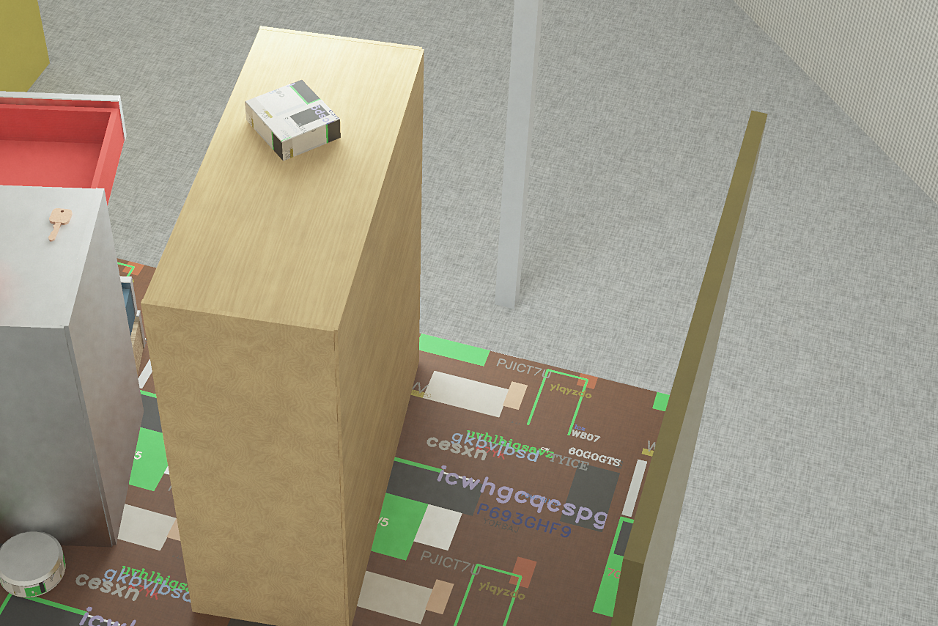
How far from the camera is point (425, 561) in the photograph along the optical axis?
2.11 meters

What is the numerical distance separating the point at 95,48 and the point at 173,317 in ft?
8.32

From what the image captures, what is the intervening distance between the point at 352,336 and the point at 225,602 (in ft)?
1.61

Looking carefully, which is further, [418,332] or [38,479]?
[418,332]

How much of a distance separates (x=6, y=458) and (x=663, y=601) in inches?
54.29

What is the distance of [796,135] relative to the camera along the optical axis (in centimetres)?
385.6

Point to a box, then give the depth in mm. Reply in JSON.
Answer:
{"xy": [292, 119], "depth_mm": 1790}

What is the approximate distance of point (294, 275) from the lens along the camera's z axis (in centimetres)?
166.3

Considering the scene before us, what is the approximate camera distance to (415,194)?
2049 mm

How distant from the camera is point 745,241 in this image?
3.60m

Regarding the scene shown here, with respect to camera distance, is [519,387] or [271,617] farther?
[519,387]

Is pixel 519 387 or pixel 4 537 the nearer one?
pixel 4 537

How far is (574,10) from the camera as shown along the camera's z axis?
4177 millimetres

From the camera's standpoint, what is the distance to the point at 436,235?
3.58 meters

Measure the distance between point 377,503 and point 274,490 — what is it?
12.36 inches

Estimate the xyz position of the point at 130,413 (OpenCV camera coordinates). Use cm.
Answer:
(-46.1, 13.7, 217.3)

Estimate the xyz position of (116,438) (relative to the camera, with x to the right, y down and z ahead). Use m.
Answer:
(-0.461, 0.164, 2.087)

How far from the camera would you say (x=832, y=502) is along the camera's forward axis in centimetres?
309.8
